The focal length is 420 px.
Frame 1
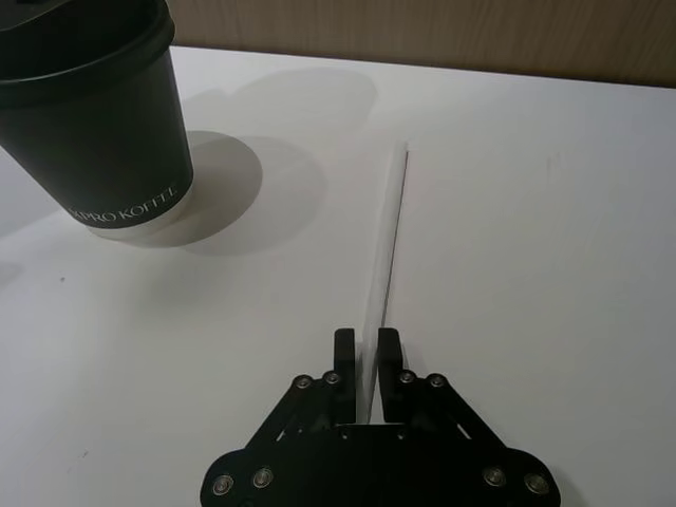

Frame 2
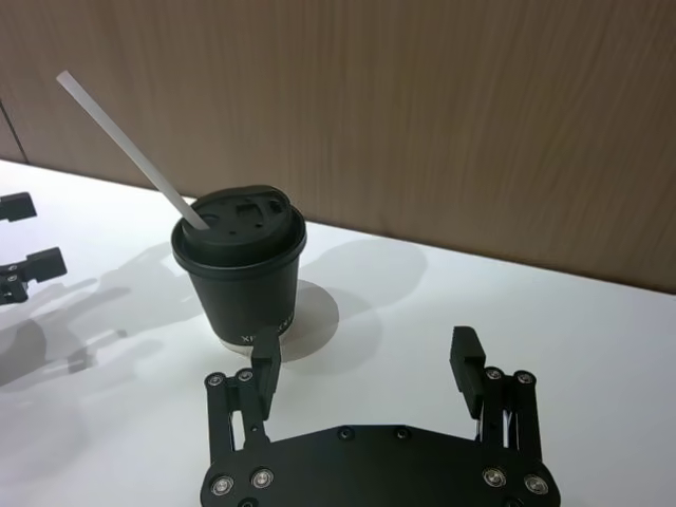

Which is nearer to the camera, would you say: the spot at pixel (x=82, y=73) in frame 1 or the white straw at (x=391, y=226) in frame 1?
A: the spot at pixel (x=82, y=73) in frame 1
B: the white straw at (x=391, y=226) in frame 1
A
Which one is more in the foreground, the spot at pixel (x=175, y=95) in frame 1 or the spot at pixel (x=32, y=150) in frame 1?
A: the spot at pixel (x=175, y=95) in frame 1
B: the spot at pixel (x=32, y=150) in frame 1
B
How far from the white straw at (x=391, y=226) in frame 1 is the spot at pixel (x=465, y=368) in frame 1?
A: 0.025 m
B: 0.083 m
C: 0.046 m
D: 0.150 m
B
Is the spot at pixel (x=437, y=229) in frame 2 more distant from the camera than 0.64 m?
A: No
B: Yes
A
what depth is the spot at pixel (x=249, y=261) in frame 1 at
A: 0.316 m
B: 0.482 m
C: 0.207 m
C
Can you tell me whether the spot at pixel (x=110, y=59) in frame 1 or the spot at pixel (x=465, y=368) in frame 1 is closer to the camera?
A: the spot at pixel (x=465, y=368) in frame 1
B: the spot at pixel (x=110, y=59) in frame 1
B
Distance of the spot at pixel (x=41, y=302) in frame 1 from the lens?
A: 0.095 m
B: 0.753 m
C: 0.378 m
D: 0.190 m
D
